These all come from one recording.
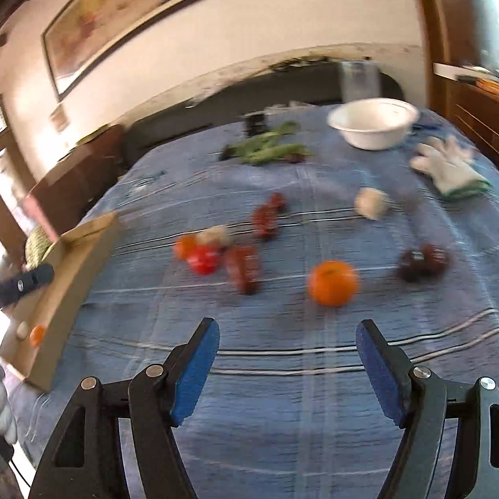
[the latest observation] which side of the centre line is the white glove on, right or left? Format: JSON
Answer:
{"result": "right"}
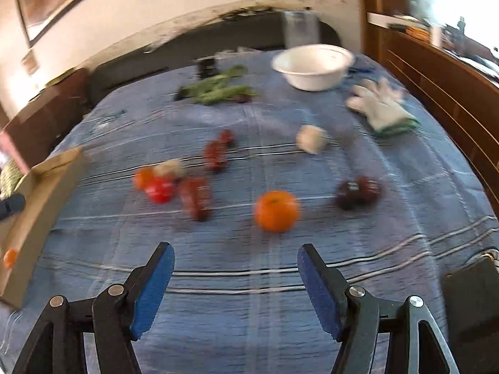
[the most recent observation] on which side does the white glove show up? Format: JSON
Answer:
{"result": "right"}
